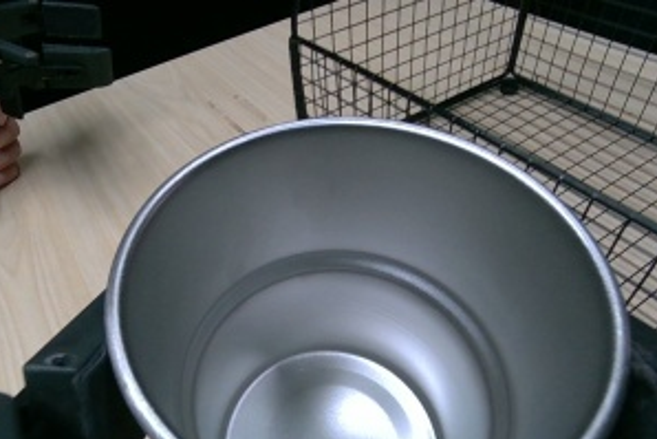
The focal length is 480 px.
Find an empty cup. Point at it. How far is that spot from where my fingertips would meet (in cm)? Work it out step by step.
Where the fingertips would meet: pixel (334, 292), depth ≈ 11.2 cm
Empty cup: pixel (360, 332), depth ≈ 11.5 cm
Ahead = object depth − fingertip depth = 11.5 − 11.2 = 0.3 cm
Right of the fingertips ≈ 0.6 cm
Down from the fingertips ≈ 1.0 cm
Distance = √(ahead² + right² + down²) = √(0.3² + 0.6² + 1.0²) = 1.2 cm
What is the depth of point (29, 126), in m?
0.441
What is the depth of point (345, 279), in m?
0.110
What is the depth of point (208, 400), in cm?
9.9
